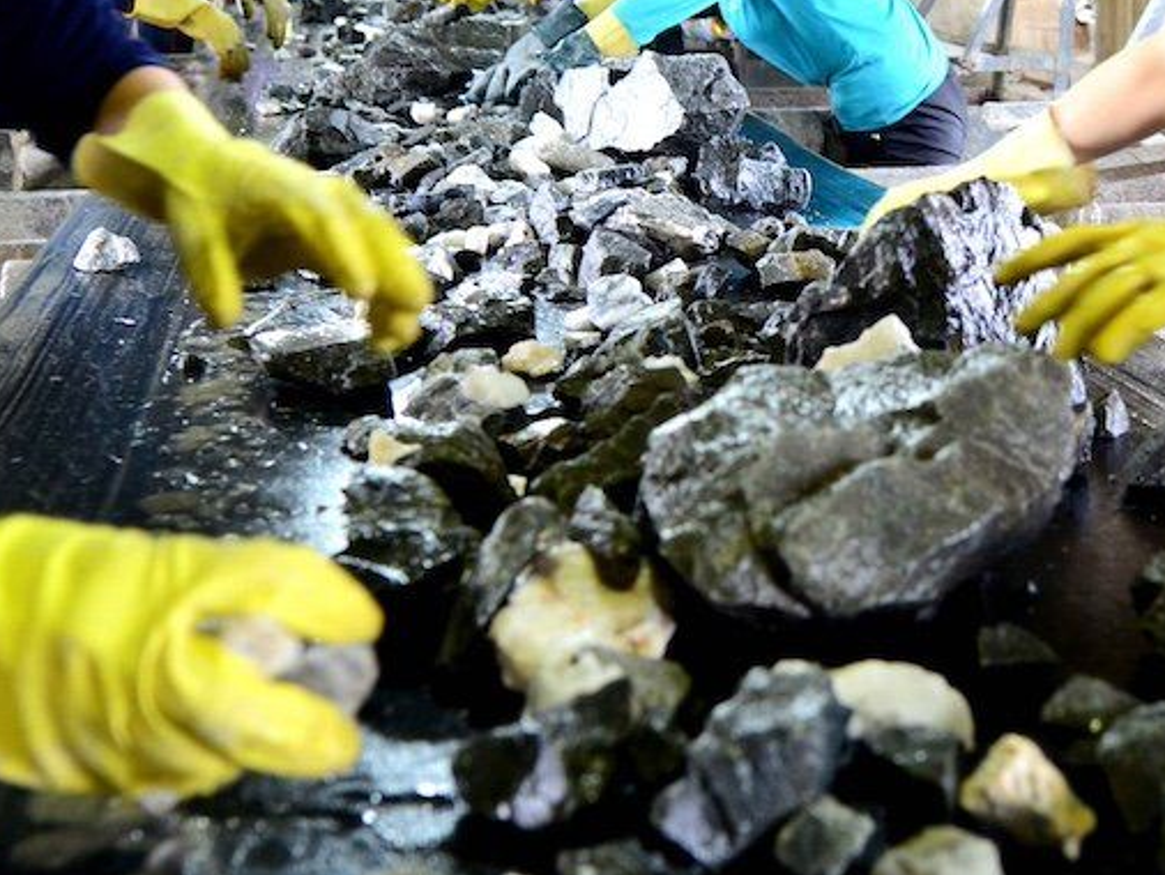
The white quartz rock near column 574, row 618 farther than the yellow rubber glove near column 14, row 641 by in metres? 0.178 m.
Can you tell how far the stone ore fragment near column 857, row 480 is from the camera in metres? 0.851 m.
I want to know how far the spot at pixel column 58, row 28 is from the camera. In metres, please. 1.162 m.
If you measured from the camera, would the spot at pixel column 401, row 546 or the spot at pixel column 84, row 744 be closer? The spot at pixel column 84, row 744.
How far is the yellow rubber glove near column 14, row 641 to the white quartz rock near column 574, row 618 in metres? 0.269 m.
